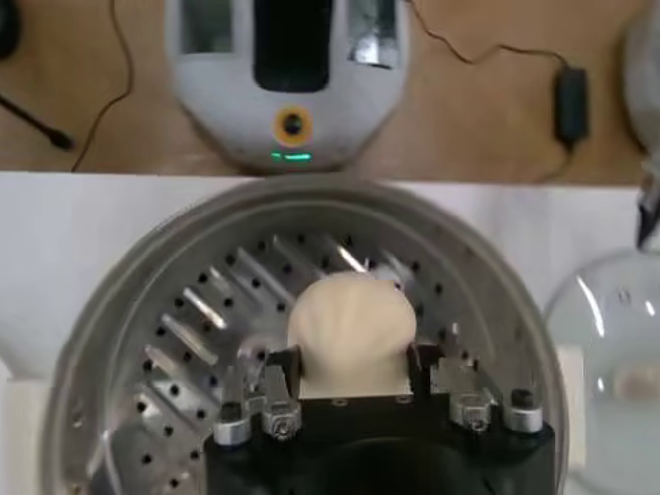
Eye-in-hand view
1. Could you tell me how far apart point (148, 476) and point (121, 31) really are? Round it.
Approx. 48 in.
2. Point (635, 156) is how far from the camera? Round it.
Approx. 53 in.
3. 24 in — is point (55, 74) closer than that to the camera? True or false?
False.
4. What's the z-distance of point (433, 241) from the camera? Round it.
Approx. 12 in.
